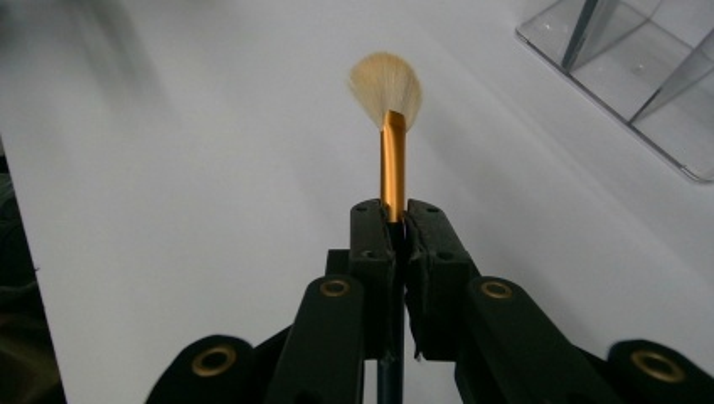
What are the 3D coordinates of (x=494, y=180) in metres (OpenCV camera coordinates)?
(0.069, -0.011, 0.184)

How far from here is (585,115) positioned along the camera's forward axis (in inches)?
7.40

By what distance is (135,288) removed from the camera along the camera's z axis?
20.3cm

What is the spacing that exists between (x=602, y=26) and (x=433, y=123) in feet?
0.310

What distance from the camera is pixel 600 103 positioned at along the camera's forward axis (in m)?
0.188

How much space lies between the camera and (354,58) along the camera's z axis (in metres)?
0.231

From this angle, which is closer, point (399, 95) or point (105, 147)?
point (399, 95)

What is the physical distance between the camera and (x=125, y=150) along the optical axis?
0.242 meters

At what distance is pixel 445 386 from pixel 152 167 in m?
0.210

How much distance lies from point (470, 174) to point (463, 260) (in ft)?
0.404

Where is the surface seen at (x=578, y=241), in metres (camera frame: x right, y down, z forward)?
(0.101, 0.018, 0.166)

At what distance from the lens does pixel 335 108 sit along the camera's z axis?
220 millimetres

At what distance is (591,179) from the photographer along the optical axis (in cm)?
17.5

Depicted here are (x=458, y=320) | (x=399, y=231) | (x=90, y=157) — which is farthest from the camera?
(x=90, y=157)

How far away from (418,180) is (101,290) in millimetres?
189

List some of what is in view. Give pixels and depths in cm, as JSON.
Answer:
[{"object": "fan brush", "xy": [389, 118], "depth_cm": 9.5}]

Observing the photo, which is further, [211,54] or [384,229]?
[211,54]

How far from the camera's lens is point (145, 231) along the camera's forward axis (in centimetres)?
21.5
